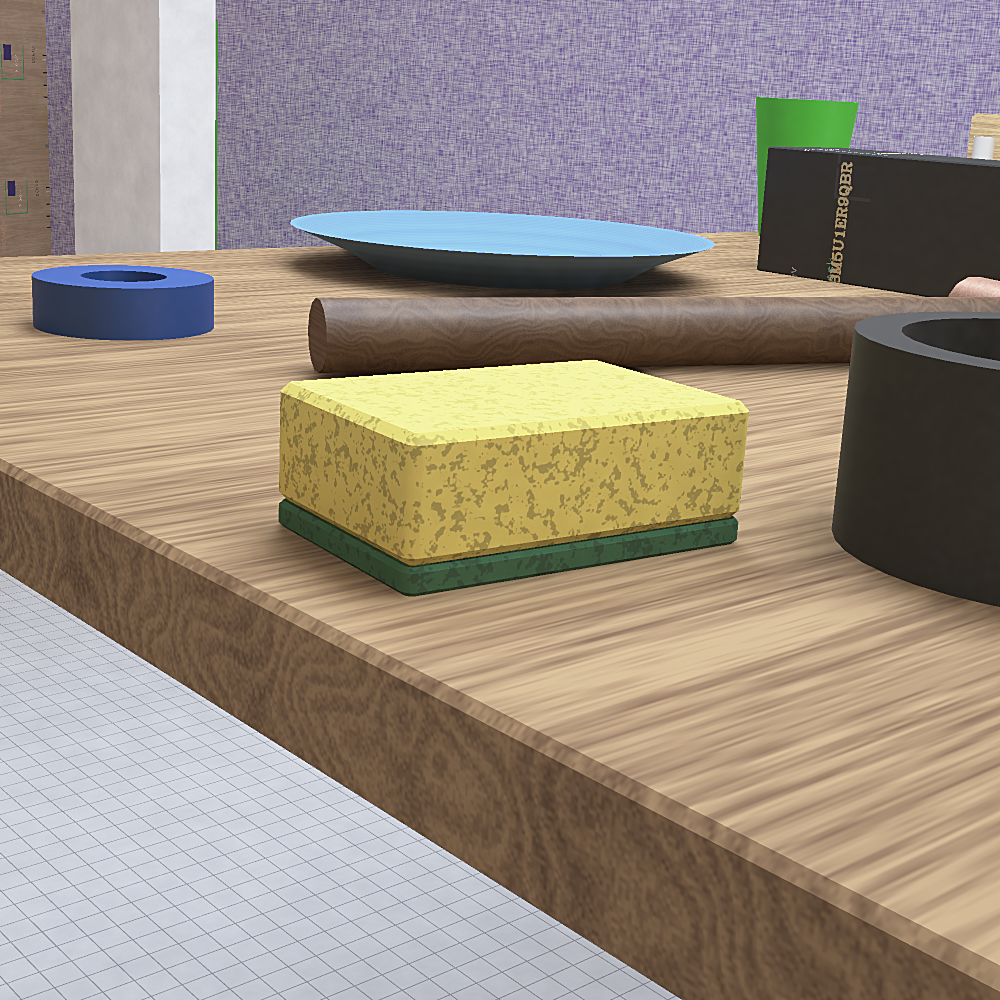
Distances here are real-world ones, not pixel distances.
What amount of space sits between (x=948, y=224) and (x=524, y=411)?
54.0 centimetres

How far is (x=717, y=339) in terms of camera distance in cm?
55.5

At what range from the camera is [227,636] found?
1.015 ft

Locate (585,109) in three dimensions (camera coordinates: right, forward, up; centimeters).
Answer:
(19.6, 354.1, 89.5)

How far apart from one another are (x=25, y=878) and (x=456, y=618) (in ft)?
4.998

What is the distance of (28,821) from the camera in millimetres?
1800

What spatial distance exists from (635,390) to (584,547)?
0.145 feet

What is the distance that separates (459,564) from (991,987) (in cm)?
14.7

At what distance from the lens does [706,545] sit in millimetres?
343

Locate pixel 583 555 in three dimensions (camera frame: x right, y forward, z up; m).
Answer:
(0.017, 0.323, -0.012)

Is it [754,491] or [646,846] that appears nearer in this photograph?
[646,846]

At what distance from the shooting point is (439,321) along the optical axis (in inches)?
20.34

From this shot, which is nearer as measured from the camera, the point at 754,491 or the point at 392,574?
the point at 392,574

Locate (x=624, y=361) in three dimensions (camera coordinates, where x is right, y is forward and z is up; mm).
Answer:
(44, 548, 49)

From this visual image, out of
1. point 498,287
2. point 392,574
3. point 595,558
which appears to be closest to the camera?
point 392,574

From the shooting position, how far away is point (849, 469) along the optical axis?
34.6cm

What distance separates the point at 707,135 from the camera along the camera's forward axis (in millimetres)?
3433

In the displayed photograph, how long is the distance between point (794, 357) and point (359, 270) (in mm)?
295

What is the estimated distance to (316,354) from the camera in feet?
1.693

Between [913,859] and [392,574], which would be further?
[392,574]

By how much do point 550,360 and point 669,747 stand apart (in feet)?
1.018

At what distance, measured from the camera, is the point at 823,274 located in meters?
0.855

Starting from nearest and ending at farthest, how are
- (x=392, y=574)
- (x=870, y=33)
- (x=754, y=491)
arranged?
1. (x=392, y=574)
2. (x=754, y=491)
3. (x=870, y=33)
